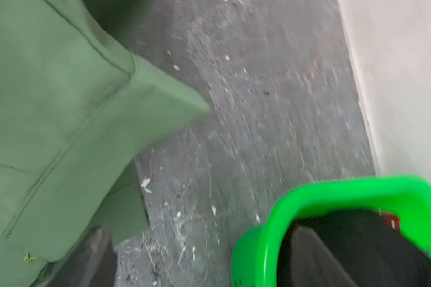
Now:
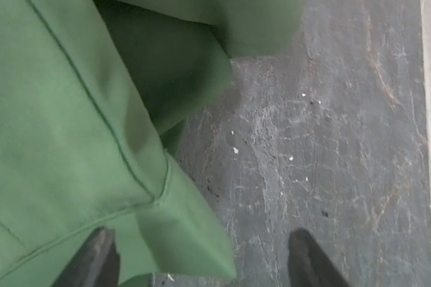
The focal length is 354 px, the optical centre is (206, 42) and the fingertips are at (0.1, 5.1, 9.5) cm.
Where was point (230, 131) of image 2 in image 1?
[166, 52]
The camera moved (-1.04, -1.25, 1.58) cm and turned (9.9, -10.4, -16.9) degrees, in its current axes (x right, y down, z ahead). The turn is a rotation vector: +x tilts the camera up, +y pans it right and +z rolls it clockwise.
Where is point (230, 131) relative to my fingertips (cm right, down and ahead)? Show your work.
Match in image 1: (166, 52)
Lens distortion: small, but non-square pixels can throw off triangulation
Depth ≈ 35.1 cm
Right of the camera ≈ 2.3 cm
Down from the camera ≈ 8.2 cm
Offset = (right, down, depth) - fingertips = (2.3, 8.2, 35.1) - (0.1, 5.1, 9.5) = (2.2, 3.1, 25.6) cm
If I closed now, would that point be between the fingertips? no
